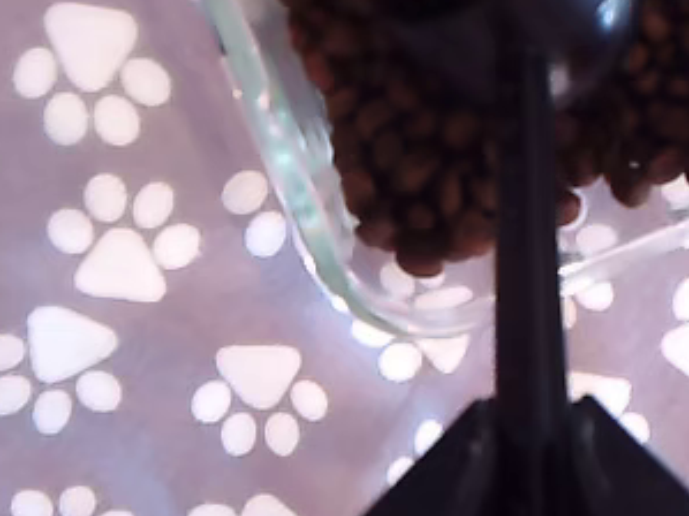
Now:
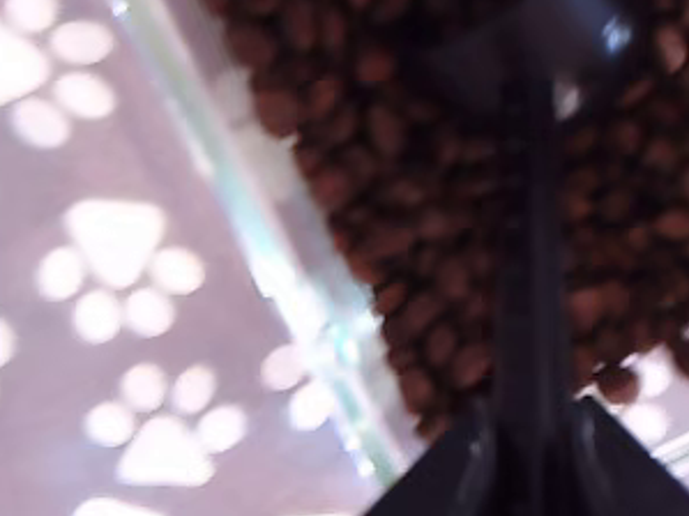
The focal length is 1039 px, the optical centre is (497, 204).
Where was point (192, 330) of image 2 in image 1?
[156, 143]
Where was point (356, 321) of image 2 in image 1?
[316, 154]
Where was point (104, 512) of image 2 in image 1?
[58, 322]
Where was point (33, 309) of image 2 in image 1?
[6, 106]
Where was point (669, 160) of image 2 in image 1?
out of view
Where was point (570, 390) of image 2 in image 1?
on the gripper
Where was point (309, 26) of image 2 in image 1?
out of view
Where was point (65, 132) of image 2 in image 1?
out of view
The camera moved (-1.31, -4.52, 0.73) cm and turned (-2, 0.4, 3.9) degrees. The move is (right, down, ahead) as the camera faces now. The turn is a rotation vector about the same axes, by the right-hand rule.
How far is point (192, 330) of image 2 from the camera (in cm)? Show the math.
In image 1: (156, 143)
Lens distortion: small
With the camera's turn undone = (156, 143) rotated by (2, -0.4, -3.9) degrees = (143, 130)
Disparity in y = 130 - 330 = -200 px
Pixels from centre = 130 - 204 = -74 px
Depth = (focal length · move down - pixels from centre · move ahead) / disparity = (1039 · (-4.52) - (-74) · 0.73) / (-200) = (-4696.28 - (-54.02)) / (-200) = -4642.26 / (-200) = 23.2 cm
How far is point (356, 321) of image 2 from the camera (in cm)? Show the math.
In image 1: (316, 154)
Lens distortion: small
With the camera's turn undone = (316, 154) rotated by (2, -0.4, -3.9) degrees = (304, 130)
Disparity in y = 130 - 321 = -191 px
Pixels from centre = 130 - 204 = -74 px
Depth = (focal length · move down - pixels from centre · move ahead) / disparity = (1039 · (-4.52) - (-74) · 0.73) / (-191) = (-4696.28 - (-54.02)) / (-191) = -4642.26 / (-191) = 24.3 cm
